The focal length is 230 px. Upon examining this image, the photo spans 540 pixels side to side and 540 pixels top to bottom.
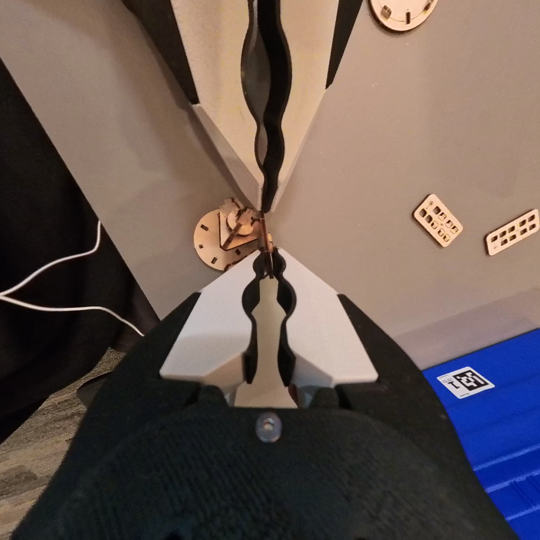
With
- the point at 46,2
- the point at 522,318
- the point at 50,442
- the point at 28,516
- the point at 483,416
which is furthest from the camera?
the point at 50,442

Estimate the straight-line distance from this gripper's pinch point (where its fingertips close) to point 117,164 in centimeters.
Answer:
13.0

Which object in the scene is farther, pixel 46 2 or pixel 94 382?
pixel 94 382

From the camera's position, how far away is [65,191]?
0.569 ft

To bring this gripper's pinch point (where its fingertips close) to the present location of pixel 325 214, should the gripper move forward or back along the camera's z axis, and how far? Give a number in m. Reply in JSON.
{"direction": "forward", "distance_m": 0.047}

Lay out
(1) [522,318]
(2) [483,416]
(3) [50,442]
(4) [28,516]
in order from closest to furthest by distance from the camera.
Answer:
(4) [28,516] < (2) [483,416] < (1) [522,318] < (3) [50,442]

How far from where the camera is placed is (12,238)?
0.155 m

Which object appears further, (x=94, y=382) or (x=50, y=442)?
(x=50, y=442)

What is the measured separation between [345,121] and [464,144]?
10.9 centimetres

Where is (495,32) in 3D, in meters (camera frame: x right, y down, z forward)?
(0.167, -0.176, 0.168)

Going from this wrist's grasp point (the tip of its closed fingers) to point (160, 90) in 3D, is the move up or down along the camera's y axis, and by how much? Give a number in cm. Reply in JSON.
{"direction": "up", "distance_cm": 10.9}

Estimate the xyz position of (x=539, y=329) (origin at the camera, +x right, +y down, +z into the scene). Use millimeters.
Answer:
(332, 73, 279)

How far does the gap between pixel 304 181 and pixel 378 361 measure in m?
0.157

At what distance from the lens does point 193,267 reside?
201 mm

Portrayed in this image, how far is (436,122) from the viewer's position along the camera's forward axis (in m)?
0.185

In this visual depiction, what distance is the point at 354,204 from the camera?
0.656ft

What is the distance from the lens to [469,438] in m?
0.202

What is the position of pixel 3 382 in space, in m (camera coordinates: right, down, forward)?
(-0.225, 0.095, 0.192)

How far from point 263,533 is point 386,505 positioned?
0.022 meters

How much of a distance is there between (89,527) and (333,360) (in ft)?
0.195

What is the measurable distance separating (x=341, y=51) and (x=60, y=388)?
14.32 inches

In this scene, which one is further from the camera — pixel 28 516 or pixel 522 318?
pixel 522 318

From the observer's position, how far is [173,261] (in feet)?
0.647

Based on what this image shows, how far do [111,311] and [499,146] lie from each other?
38.1 centimetres

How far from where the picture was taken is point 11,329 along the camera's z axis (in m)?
0.167

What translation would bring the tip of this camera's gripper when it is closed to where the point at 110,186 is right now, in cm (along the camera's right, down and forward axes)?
(-12.1, -4.8, 1.9)

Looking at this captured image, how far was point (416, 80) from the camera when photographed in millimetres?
173
